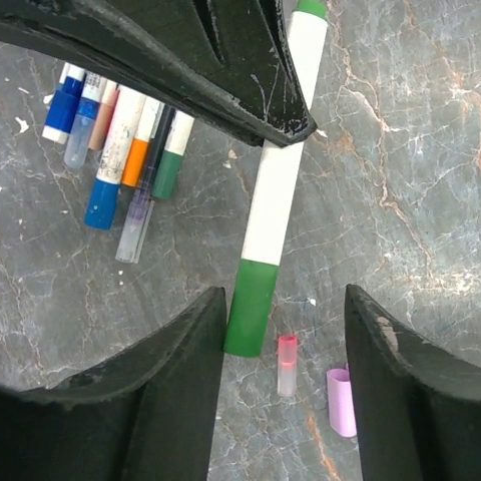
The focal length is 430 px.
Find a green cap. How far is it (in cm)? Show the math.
Pixel: (256, 273)
Endpoints: (240, 356), (259, 262)
Size in pixels = √((259 − 240)² + (356 − 262)²) = 96 px
True size ≈ 3.0 cm
Depth = focal length × true size / size in pixels = 430 × 3.0 / 96 = 13.4 cm
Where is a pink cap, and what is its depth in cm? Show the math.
Pixel: (288, 341)
Endpoints: (287, 335), (287, 396)
Size in pixels = 396 − 335 = 61 px
True size ≈ 4.1 cm
Depth = focal length × true size / size in pixels = 430 × 4.1 / 61 = 28.9 cm
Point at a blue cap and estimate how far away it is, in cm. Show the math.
Pixel: (104, 190)
Endpoints: (96, 228), (108, 182)
Size in pixels = √((108 − 96)² + (228 − 182)²) = 48 px
True size ≈ 3.0 cm
Depth = focal length × true size / size in pixels = 430 × 3.0 / 48 = 26.9 cm
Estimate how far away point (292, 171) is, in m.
0.140
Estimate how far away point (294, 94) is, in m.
0.134
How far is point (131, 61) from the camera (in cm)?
10.3
